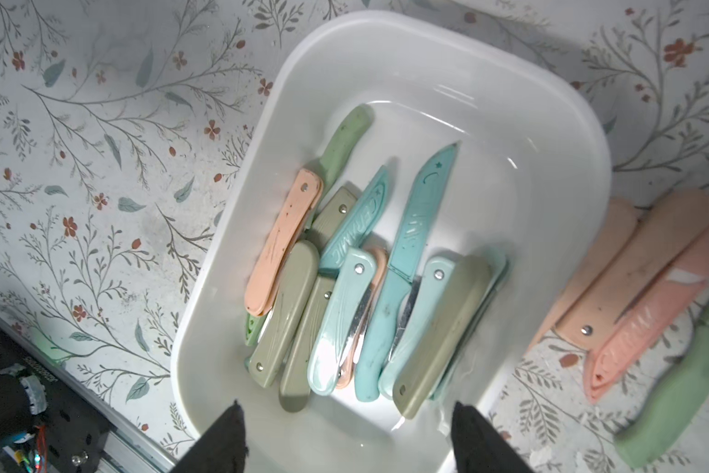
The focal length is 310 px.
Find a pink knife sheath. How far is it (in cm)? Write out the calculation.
Location: (305, 192)
Opposite edges: (250, 313), (313, 173)
Span in the image = √((313 − 250)² + (313 − 173)²) = 154 px
True span ≈ 9.8 cm
Depth = focal length × true span ÷ span in the image = 310 × 9.8 ÷ 154 = 19.7 cm
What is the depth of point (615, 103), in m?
0.177
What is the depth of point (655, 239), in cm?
16.7
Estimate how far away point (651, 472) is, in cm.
18.1
